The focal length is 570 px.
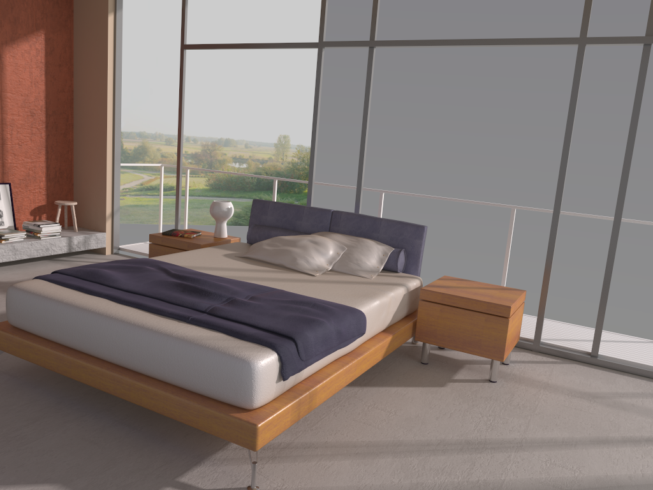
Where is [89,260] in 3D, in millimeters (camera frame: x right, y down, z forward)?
(-2686, 177, 6411)

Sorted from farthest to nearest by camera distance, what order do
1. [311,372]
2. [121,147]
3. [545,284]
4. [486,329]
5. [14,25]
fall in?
[121,147], [14,25], [545,284], [486,329], [311,372]

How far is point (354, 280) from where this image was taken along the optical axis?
405cm

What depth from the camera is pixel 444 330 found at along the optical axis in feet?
12.9

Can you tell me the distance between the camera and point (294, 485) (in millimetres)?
2534

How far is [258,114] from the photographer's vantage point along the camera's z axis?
24.0 m

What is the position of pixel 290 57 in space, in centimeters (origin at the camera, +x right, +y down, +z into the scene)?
(-153, -799, 2405)

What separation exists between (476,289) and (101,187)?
15.2 feet

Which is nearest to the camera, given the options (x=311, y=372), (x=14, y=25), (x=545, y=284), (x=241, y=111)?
(x=311, y=372)

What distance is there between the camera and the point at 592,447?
10.1 ft

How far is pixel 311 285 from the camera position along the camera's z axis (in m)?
3.81

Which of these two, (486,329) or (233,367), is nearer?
(233,367)

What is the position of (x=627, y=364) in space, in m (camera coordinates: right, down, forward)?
(2.27, 0.90, 4.27)

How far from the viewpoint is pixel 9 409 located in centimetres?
299

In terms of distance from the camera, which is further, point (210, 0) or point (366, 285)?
point (210, 0)

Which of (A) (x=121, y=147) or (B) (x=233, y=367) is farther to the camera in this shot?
(A) (x=121, y=147)

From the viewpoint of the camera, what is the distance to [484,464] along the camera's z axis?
112 inches

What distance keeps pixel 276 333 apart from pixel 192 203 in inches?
856

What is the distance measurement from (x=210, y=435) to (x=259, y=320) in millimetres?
640

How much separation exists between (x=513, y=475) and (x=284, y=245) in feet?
7.71

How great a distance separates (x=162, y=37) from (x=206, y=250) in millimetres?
19957

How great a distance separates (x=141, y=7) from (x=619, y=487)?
2310 cm

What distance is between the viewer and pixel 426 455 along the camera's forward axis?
9.42 feet
